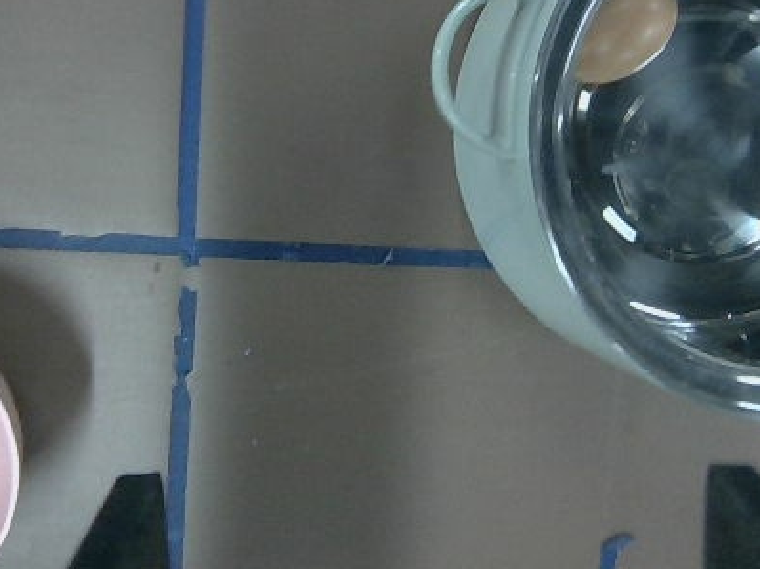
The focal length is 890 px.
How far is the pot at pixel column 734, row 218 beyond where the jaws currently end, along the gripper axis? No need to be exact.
It's 29 centimeters.
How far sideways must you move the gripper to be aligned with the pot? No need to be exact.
Close to 17 centimeters to the right.
